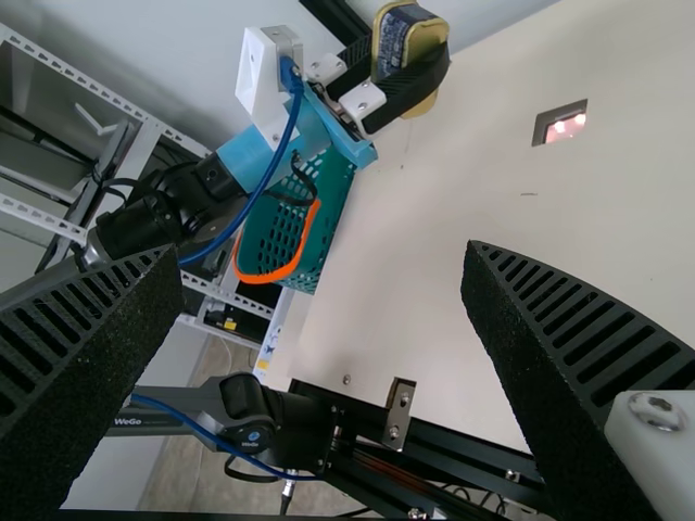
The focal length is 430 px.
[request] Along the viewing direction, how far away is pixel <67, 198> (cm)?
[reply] Roughly 127.1 cm.
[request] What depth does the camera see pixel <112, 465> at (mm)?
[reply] About 2549 mm.
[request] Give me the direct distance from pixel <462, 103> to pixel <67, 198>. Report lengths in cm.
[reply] I get 118.8 cm.
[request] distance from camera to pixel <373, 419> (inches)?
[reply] Around 21.7 in.
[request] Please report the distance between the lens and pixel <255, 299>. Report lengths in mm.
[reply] 1445 mm from the camera.
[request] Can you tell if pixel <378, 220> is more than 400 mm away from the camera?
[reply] Yes
